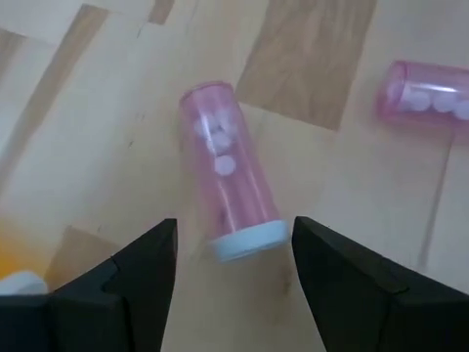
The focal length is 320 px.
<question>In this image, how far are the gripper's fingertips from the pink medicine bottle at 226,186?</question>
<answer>2.2 cm</answer>
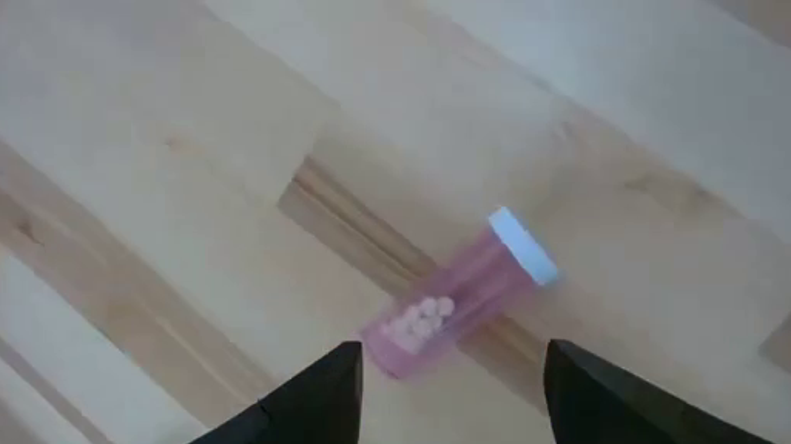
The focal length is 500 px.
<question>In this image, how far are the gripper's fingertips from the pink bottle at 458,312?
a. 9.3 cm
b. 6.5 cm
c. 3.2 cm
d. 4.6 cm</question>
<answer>b</answer>
